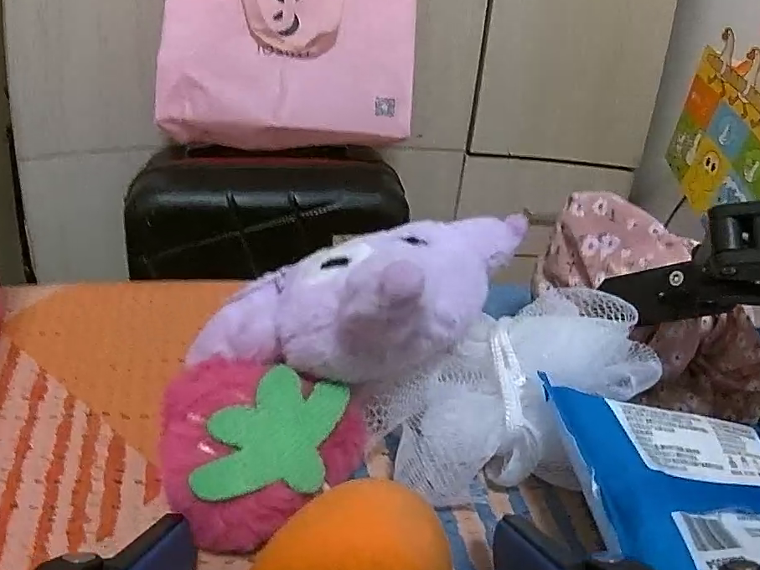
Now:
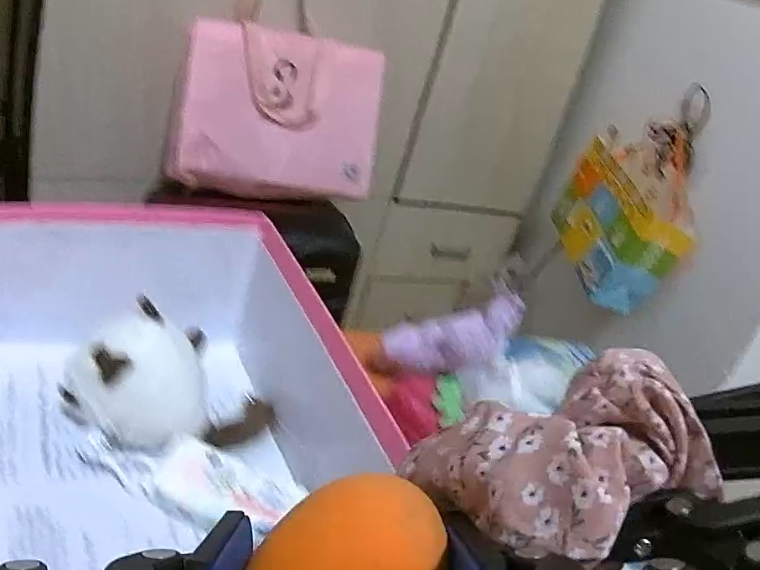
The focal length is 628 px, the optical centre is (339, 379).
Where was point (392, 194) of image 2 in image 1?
[466, 146]
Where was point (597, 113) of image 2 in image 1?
[710, 24]
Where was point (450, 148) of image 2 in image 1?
[531, 83]
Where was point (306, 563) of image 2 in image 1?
moved
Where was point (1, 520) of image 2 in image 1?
out of view
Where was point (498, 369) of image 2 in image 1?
[477, 333]
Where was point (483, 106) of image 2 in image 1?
[565, 28]
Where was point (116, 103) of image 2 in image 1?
[101, 59]
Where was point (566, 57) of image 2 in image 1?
out of view
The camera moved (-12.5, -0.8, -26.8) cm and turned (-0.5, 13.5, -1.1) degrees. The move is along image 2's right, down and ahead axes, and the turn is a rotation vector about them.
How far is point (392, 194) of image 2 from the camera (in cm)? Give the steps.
Same point in image 1: (466, 146)
Lens distortion: too large to triangulate
Depth ≈ 122.6 cm
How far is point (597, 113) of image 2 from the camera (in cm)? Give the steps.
Same point in image 1: (710, 24)
Lens distortion: too large to triangulate
Depth ≈ 115.3 cm
